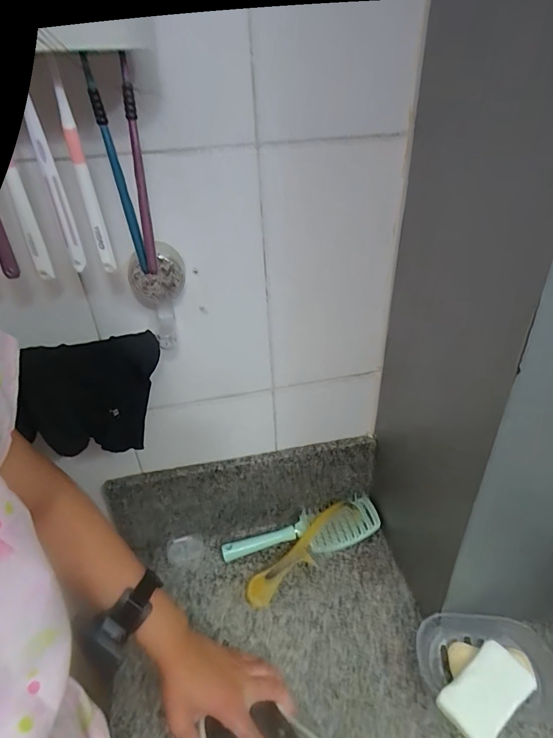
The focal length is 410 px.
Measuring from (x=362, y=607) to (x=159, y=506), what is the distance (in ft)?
1.054

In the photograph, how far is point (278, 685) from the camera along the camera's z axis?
1.496ft

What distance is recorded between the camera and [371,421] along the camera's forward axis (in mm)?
636

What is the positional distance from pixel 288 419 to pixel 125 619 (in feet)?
1.011

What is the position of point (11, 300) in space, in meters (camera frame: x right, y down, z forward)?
(-0.277, -0.071, 0.432)

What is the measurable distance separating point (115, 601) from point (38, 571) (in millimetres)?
183

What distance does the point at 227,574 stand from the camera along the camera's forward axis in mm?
619

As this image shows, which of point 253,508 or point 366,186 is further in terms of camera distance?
point 253,508

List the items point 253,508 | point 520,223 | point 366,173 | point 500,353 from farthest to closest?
point 253,508 > point 500,353 > point 366,173 > point 520,223

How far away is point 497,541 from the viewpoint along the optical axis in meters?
0.537

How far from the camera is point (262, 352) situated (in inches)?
20.89

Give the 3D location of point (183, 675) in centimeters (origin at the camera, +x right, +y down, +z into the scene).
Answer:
(-10.0, 32.6, 44.0)

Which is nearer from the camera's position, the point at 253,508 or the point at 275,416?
the point at 275,416

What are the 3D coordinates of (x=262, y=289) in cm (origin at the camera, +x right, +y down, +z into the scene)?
(-1.7, -9.4, 48.9)

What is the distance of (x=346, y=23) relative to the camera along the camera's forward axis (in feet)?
0.694

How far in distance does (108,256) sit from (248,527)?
1.592 ft

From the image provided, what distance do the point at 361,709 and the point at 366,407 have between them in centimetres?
36.7

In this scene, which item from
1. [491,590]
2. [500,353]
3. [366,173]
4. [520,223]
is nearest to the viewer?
[520,223]

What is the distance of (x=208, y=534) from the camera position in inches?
26.19

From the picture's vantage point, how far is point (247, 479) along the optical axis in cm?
62.2

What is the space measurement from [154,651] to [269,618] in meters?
0.178

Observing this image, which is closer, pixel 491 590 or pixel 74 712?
pixel 74 712

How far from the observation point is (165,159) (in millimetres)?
451
